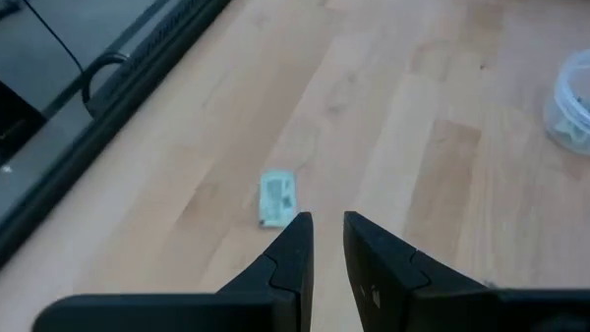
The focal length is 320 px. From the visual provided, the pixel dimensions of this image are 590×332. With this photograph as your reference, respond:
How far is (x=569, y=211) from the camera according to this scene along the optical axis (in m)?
0.281

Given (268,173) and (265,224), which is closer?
(265,224)

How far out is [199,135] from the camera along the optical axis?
334 mm

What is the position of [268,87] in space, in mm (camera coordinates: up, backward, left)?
(89, -362, 30)

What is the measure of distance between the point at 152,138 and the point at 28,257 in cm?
15.0

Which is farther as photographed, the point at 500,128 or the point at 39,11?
the point at 39,11

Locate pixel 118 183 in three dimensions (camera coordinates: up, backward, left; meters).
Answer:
(-0.017, -0.309, 0.172)

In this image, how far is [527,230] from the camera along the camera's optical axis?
0.898 ft

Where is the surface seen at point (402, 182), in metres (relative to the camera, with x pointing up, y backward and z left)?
(-0.015, -0.300, -0.102)

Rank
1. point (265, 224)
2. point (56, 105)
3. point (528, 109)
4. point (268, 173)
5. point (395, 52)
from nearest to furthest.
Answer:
point (265, 224)
point (268, 173)
point (528, 109)
point (395, 52)
point (56, 105)

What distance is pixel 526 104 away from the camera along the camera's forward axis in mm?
339

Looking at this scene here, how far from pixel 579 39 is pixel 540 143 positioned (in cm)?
18.1

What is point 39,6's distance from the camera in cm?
188.6

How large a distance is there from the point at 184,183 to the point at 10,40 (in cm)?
216.0

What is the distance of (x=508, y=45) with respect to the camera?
384 mm

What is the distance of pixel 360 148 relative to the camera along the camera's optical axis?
319 millimetres

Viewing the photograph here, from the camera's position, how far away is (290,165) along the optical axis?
313 mm

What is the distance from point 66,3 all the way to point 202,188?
89.35 inches

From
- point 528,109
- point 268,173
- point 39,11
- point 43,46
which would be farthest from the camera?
point 39,11

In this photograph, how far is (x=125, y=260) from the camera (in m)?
0.272

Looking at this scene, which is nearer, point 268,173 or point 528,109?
point 268,173

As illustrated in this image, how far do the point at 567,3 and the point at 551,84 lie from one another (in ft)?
0.528

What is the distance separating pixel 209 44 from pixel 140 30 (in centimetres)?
165.5
